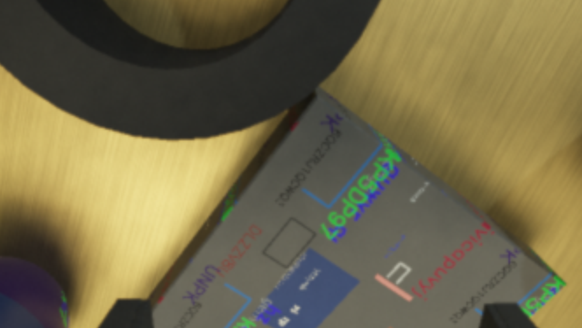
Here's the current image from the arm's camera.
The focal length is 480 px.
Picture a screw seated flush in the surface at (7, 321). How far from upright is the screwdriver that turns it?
88°.
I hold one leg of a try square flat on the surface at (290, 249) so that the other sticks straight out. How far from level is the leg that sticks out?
90°.
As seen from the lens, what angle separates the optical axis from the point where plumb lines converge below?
19°.
